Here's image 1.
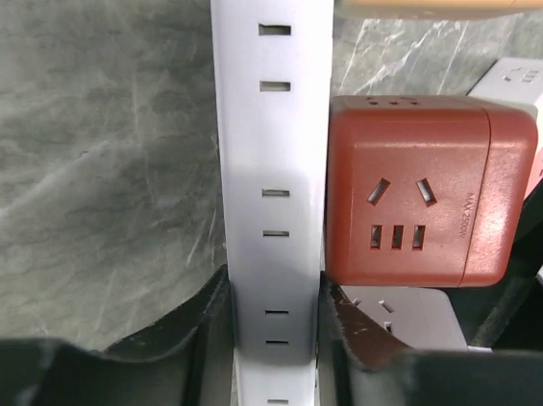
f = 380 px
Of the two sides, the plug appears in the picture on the right.
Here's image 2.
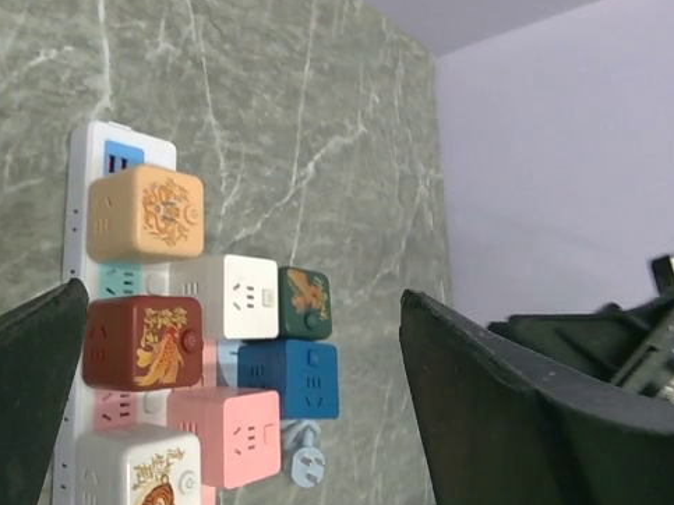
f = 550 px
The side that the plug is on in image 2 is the left.
